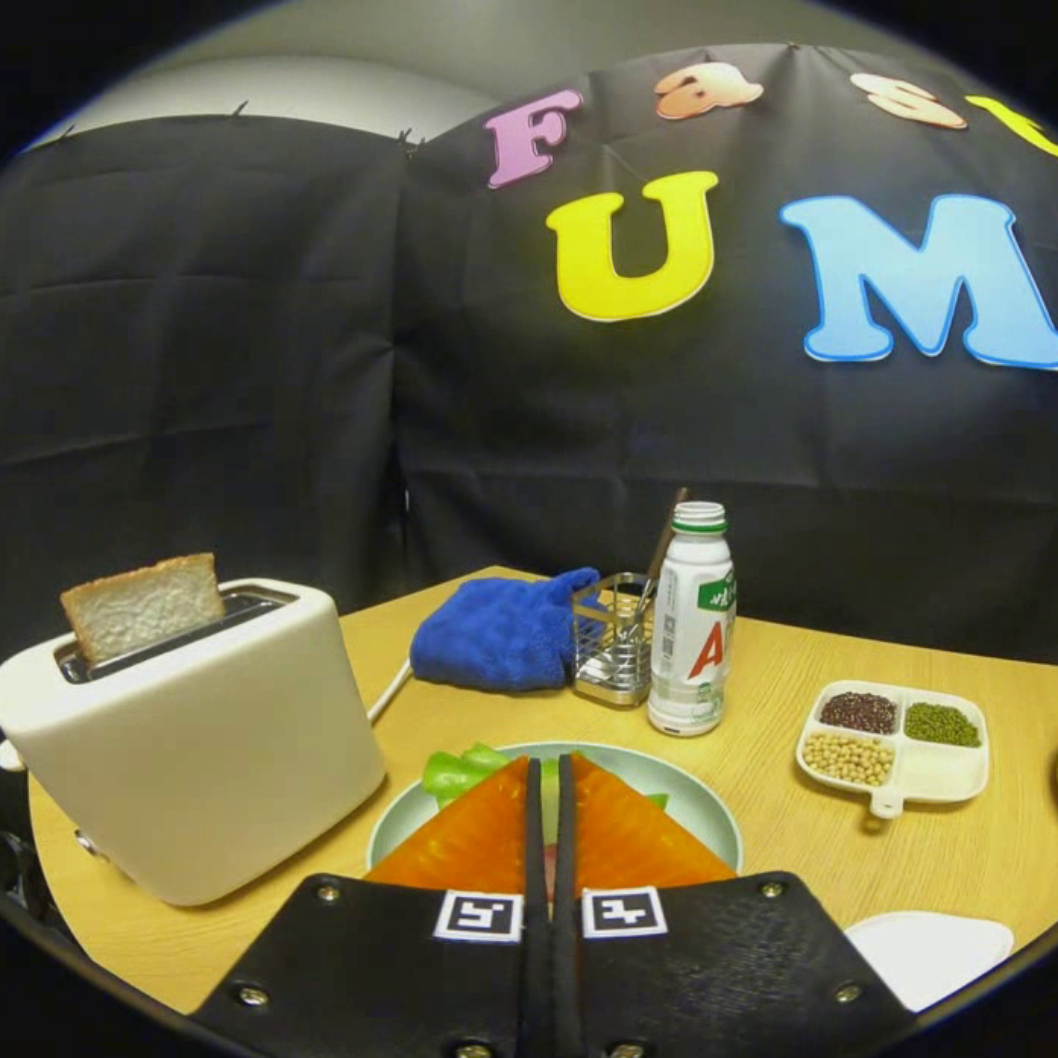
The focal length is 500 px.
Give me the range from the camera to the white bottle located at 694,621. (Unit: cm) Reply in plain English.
The white bottle located at 694,621 lies at roughly 34.1 cm from the camera.

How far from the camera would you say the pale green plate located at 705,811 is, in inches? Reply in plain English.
Relative to the camera, the pale green plate located at 705,811 sits at a depth of 9.8 in.

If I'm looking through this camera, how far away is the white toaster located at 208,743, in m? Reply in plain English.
The camera sees the white toaster located at 208,743 at a depth of 0.183 m.

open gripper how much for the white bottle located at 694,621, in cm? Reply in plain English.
To grasp the white bottle located at 694,621, the gripper must open about 5.9 cm.

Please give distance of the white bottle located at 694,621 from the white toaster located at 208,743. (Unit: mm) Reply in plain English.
The Euclidean distance from the white bottle located at 694,621 to the white toaster located at 208,743 measures 314 mm.

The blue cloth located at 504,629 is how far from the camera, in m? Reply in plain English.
From the viewpoint of this photo, the blue cloth located at 504,629 is 0.471 m away.

